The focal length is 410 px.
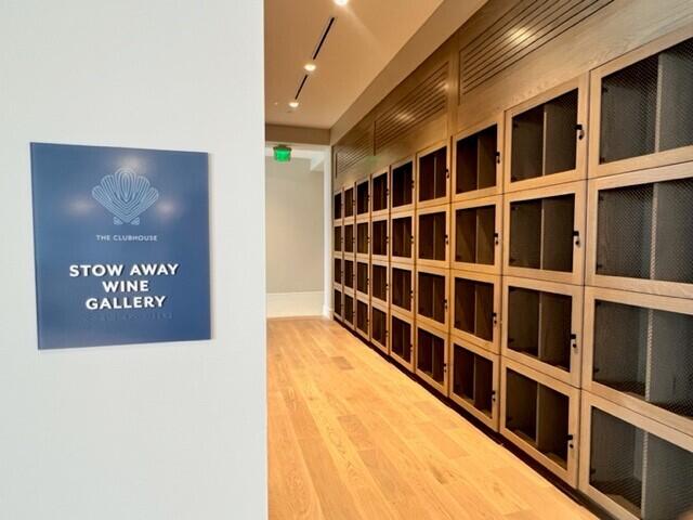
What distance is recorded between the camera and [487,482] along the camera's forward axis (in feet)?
7.37

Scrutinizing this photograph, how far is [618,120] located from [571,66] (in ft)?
1.34

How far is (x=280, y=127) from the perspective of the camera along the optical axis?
674 centimetres

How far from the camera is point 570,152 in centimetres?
222

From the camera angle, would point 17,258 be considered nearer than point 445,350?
Yes

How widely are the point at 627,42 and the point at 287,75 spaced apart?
12.3ft

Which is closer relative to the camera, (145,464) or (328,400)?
(145,464)

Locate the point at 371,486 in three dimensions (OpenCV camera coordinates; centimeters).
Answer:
(14, 124, 222)

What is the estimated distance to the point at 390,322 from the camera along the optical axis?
14.8 feet

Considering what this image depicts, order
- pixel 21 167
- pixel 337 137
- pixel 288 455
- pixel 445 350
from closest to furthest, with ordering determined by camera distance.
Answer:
pixel 21 167, pixel 288 455, pixel 445 350, pixel 337 137

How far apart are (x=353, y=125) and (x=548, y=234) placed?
393cm

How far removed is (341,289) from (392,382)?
2.70 meters

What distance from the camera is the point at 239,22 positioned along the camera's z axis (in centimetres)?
100

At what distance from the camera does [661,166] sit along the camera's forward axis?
1.63 metres

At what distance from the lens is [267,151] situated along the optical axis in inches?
347

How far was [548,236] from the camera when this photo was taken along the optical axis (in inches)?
90.4

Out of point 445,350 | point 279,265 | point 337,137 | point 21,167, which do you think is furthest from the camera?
point 279,265

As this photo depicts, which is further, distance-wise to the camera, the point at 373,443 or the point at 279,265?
the point at 279,265

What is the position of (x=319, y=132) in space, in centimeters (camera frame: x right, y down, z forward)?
(-45, -218, 698)

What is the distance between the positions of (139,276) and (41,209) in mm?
249

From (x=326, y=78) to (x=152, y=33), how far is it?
4.21 meters

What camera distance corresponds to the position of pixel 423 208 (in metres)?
3.63

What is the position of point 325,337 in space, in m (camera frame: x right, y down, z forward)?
(-0.30, 1.09, 5.73)
